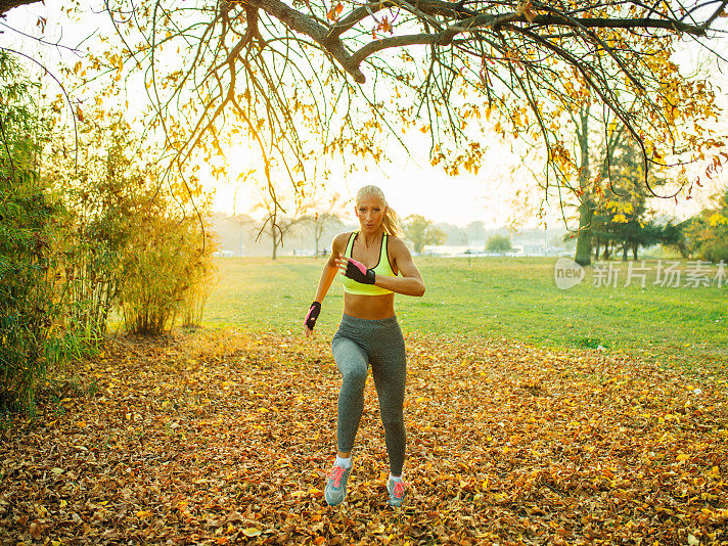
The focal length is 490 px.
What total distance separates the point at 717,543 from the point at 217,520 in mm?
2672

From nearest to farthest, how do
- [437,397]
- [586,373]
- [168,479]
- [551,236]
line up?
[168,479] → [437,397] → [586,373] → [551,236]

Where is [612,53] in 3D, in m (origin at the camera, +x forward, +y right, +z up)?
(3.04, 1.56, 1.38)

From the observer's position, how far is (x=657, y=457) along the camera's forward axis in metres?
3.55

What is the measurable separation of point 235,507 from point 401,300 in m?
10.3

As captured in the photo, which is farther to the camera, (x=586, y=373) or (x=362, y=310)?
(x=586, y=373)

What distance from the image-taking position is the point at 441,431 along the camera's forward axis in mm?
4079

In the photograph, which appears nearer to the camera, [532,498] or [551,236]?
[532,498]

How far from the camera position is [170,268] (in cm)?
648

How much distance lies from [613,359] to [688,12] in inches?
193

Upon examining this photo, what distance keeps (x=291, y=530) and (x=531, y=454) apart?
1931 mm

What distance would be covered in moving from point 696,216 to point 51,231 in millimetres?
29906

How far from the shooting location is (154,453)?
140 inches

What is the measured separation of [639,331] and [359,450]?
6894 mm

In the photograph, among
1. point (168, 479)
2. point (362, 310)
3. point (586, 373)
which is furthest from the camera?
point (586, 373)

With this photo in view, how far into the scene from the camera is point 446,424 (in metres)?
4.25

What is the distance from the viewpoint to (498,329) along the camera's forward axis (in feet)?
28.8

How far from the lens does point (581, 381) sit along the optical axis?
5494mm

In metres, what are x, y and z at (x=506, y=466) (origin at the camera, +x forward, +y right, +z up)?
(3.45, 1.01, -1.37)

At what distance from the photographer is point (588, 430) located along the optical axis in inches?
160

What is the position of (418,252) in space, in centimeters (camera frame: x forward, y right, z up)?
(5113, 575, 219)

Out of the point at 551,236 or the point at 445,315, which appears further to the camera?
the point at 551,236

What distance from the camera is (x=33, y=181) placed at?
4.09 meters
